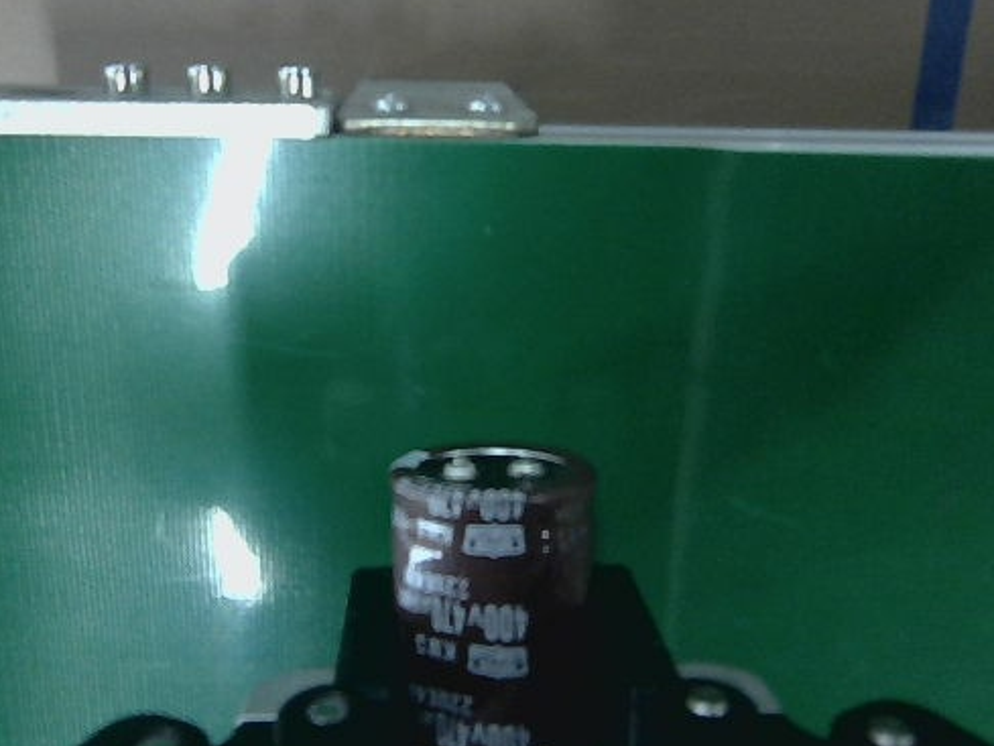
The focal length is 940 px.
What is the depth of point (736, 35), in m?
0.214
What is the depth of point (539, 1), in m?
0.212
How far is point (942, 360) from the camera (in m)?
0.165
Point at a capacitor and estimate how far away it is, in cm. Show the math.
Position in the image: (492, 523)
Opposite edges: (397, 608), (586, 608)
Size in pixels = 586 - 397 = 189 px
Real size ~ 2.8 cm
Distance = focal length * real size / size in pixels = 940 * 2.8 / 189 = 13.9 cm
